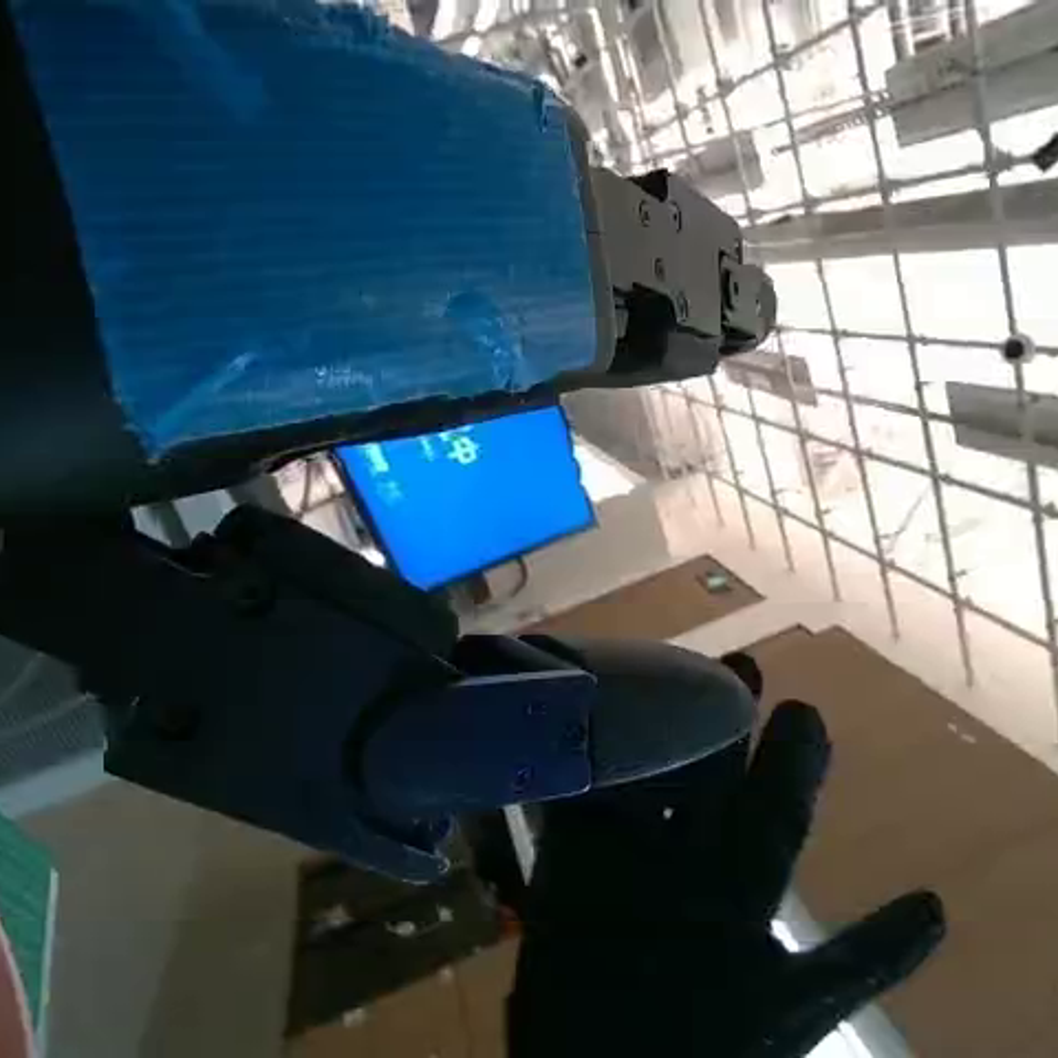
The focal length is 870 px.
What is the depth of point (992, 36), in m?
2.480
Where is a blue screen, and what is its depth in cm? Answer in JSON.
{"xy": [463, 492], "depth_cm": 133.7}
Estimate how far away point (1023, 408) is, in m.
3.017
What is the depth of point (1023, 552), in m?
3.260
